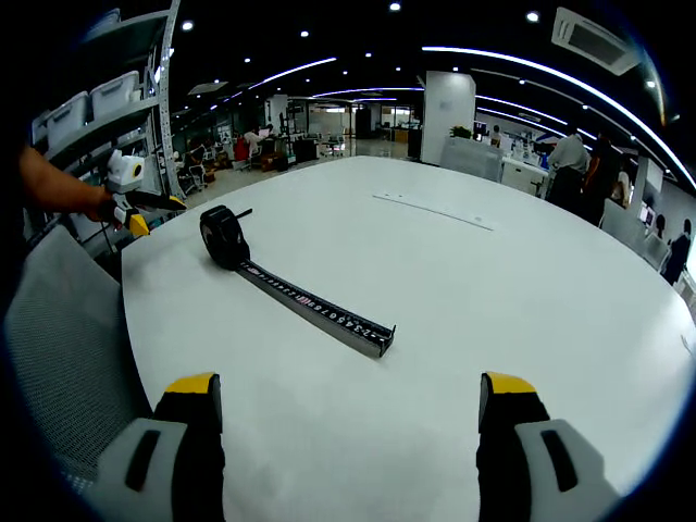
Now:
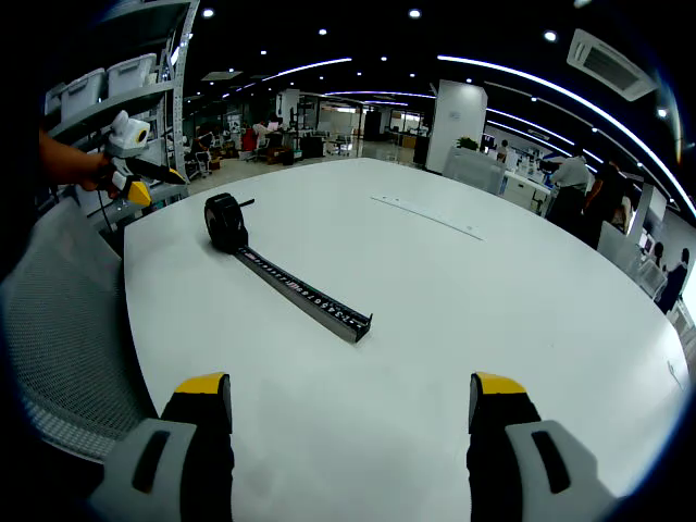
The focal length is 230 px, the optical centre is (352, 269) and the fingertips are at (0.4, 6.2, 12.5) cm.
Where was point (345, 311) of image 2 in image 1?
[364, 324]
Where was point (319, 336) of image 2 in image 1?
[337, 352]
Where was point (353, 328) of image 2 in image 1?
[376, 343]
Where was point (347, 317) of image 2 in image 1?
[367, 330]
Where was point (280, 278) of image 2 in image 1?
[288, 293]
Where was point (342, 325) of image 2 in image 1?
[363, 340]
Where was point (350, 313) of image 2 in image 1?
[371, 326]
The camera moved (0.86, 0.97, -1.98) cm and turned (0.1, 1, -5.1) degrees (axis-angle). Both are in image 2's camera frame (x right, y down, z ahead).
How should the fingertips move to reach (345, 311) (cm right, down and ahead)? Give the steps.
Same point in image 1: (364, 324)
Lens distortion: small
With the camera's turn undone = (364, 324) rotated by (-0.1, -1, 5.1) degrees = (355, 325)
Disparity in y = 325 − 311 = 14 px
Pixels from centre = 325 − 269 = 56 px
Depth = (focal length × move down − pixels from centre × move ahead) ÷ disparity = (230 × 0.97 − 56 × (-1.98)) ÷ 14 = (223.1 − (-110.88)) ÷ 14 = 333.98 ÷ 14 = 23.9 cm
Right of the camera = (x − centre x) × depth ÷ focal length = (345 − 352) × 23.9 ÷ 230 = -0.7 cm
Down from the camera = (y − centre y) × depth ÷ focal length = (311 − 269) × 23.9 ÷ 230 = 4.4 cm
Offset = (right, down, depth) − fingertips = (-0.7, 4.4, 23.9) − (0.4, 6.2, 12.5) = (-1.1, -1.8, 11.4) cm
Would the fingertips close on that exact spot? no
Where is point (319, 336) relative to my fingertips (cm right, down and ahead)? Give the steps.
Same point in image 1: (337, 352)
Lens distortion: too large to triangulate
Depth by eye ≈ 22.1 cm
Right of the camera ≈ -3.3 cm
Down from the camera ≈ 6.6 cm
Offset = (right, down, depth) − fingertips = (-3.3, 6.6, 22.1) − (0.4, 6.2, 12.5) = (-3.7, 0.4, 9.6) cm
Would the fingertips close on that exact spot? no
